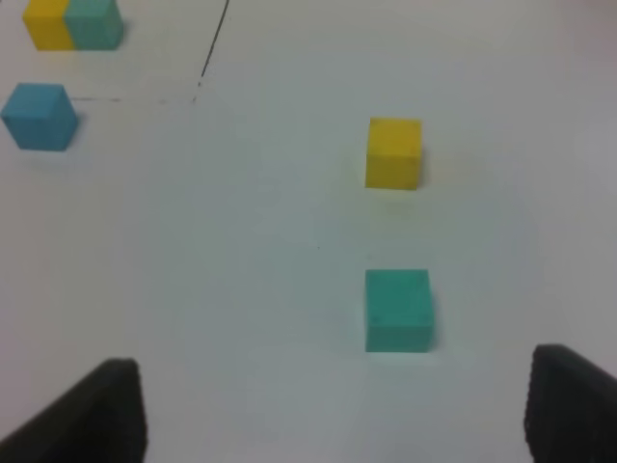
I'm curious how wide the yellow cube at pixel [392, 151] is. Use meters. It's about 0.040 m across.
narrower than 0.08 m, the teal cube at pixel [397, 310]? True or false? True
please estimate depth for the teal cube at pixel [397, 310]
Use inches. It's 14.2 in away.
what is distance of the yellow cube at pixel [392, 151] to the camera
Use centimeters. 43.9 cm, roughly.
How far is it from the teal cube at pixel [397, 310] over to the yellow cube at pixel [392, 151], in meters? Somewhere around 0.135 m.
